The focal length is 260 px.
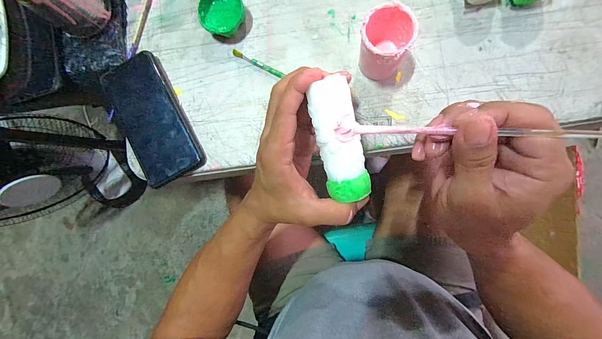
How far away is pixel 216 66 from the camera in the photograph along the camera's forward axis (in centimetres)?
32.9

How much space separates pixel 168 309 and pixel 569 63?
0.543m

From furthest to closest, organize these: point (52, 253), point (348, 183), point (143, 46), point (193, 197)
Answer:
point (52, 253), point (193, 197), point (143, 46), point (348, 183)

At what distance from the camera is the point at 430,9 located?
302mm

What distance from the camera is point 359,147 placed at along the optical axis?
0.231 m

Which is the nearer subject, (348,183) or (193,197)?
(348,183)

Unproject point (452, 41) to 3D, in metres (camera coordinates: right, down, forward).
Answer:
(0.171, -0.144, 0.296)

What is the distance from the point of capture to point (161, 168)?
320 mm

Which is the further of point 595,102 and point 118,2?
point 118,2

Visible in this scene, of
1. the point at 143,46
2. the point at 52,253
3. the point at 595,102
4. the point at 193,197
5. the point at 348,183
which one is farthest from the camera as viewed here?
the point at 52,253

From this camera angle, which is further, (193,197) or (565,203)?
(193,197)

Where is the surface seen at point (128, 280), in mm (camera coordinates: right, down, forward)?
(-762, 492, 1160)

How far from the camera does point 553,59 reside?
28.2 cm

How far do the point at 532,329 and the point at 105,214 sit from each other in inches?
55.91

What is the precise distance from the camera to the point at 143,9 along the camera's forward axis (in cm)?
35.1

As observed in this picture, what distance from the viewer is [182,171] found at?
1.052 feet

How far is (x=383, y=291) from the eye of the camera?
0.336 m

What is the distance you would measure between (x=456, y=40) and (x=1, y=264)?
2.016 m

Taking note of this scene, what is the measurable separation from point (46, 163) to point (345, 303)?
3.452ft

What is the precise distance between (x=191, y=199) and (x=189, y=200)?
1.2 centimetres

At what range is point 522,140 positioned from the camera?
168mm

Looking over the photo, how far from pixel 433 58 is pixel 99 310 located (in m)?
1.582

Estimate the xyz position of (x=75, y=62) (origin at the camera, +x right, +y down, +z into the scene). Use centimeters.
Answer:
(-28.7, -13.7, 33.5)
